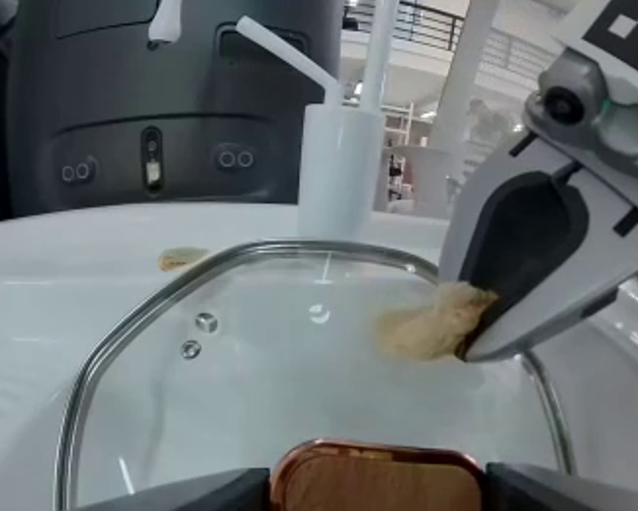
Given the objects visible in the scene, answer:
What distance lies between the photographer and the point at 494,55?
0.413 metres

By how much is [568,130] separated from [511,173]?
0.034m

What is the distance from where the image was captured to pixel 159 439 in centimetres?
22.2

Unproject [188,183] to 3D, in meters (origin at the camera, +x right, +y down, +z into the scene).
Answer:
(-0.193, -0.111, 0.440)

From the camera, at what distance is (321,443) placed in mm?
75

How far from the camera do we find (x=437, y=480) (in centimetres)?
6.7

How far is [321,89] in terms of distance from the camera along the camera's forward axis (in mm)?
446

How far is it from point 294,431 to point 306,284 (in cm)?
14.1

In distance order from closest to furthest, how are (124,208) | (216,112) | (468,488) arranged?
(468,488) → (124,208) → (216,112)

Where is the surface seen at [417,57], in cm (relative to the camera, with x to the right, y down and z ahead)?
(158.3, -359.8, 474.8)

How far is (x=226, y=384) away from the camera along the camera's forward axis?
238 millimetres

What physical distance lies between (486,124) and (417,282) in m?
0.435

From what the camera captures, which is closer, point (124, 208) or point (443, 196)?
point (124, 208)

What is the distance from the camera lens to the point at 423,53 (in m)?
4.660

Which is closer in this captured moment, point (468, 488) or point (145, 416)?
point (468, 488)

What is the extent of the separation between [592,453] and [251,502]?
0.221 m

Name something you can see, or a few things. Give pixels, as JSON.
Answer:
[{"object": "tap", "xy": [378, 14]}]

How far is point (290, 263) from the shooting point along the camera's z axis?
21.5 cm
